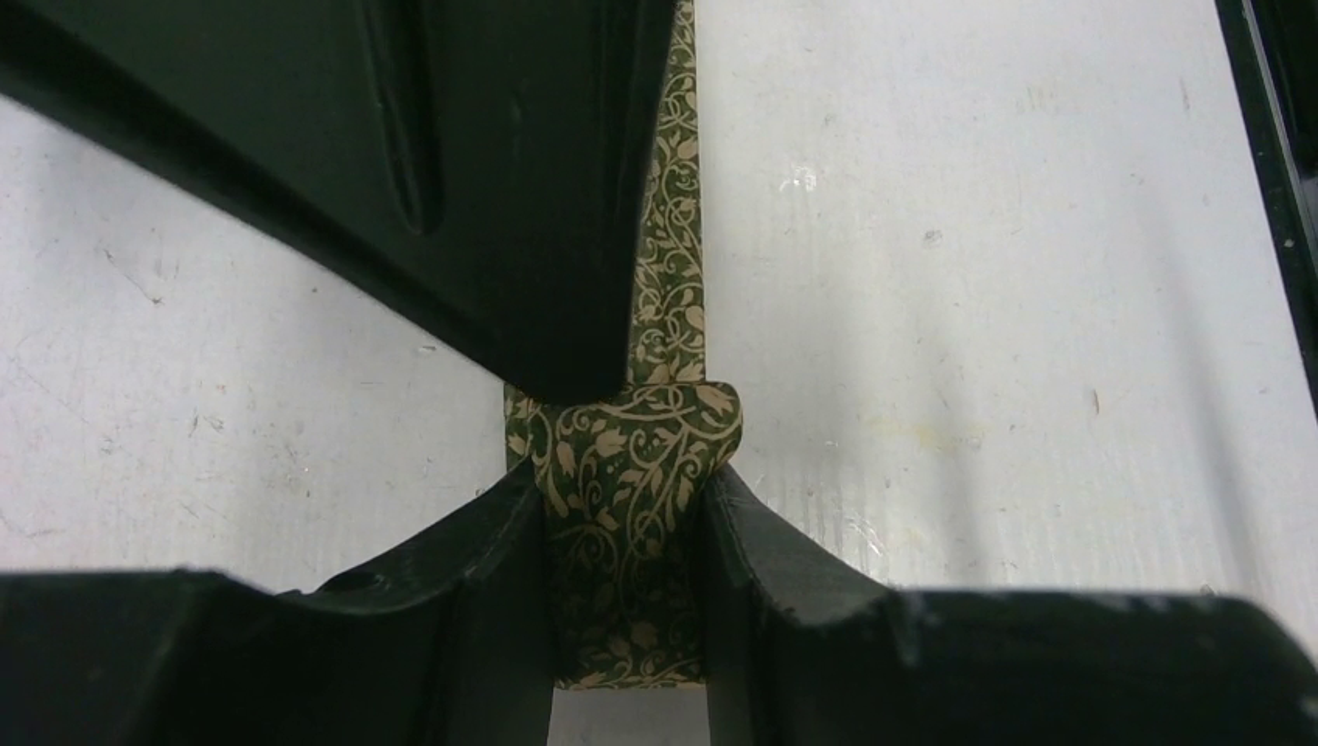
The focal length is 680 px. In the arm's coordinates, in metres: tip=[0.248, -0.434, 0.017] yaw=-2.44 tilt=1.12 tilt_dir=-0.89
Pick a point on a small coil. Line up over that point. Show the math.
Small coil: at (634, 467)
Where the gripper would land: (632, 457)
Offset right in the image ≈ 0.002 m
Offset up in the image ≈ -0.006 m
Image right, in the arm's axes = (cos(yaw), sin(yaw)) = (cos(-2.44), sin(-2.44)) = (-0.764, -0.645)
Image up, in the arm's axes = (-sin(yaw), cos(yaw)) = (0.645, -0.764)
Move = offset right × image right + offset up × image up = 0.002 × (-0.764, -0.645) + (-0.006) × (0.645, -0.764) = (-0.005, 0.003) m
Target = tip + move = (0.248, -0.434) + (-0.005, 0.003) = (0.243, -0.431) m
Length of the move = √((-0.005)² + 0.003²) = 0.006 m
Lined up to begin with (within 0.02 m)? 0.006 < 0.02, so yes
